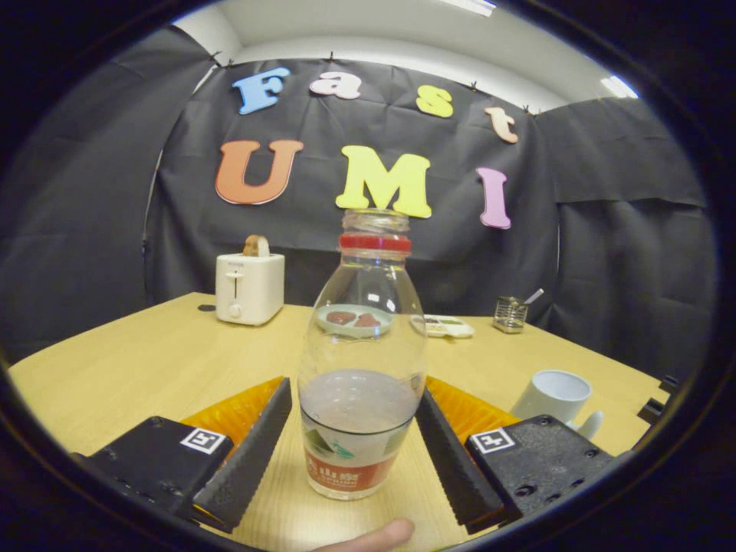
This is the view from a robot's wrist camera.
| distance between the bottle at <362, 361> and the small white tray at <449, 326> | 56cm |
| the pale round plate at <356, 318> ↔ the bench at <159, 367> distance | 33cm |
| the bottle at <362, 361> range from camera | 10cm |
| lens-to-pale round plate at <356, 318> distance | 10cm |
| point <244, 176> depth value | 75cm |
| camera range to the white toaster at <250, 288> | 47cm |
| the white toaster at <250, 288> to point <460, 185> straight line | 87cm |
